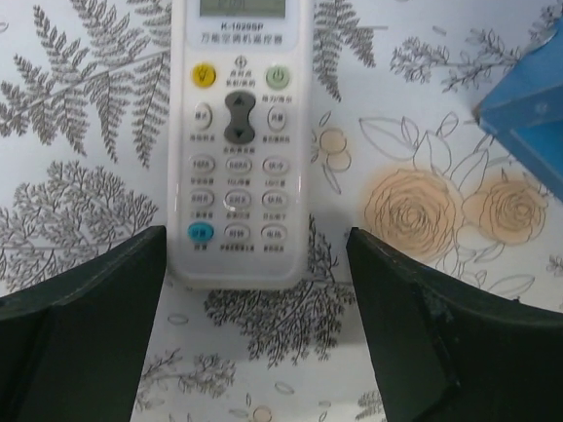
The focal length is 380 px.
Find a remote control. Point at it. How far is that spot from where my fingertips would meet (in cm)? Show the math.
Where the fingertips would meet: at (257, 238), depth ~ 14.9 cm
Remote control: at (242, 7), depth ~ 13.1 cm
Ahead = object depth - fingertip depth = 13.1 - 14.9 = -1.8 cm
Right of the fingertips ~ -0.5 cm
Down from the fingertips ~ -8.1 cm
Total distance = sqrt(ahead**2 + right**2 + down**2) = sqrt((-1.8)**2 + (-0.5)**2 + (-8.1)**2) = 8.3 cm
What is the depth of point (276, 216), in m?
0.131
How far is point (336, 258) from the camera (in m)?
0.152
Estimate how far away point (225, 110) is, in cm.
13.1
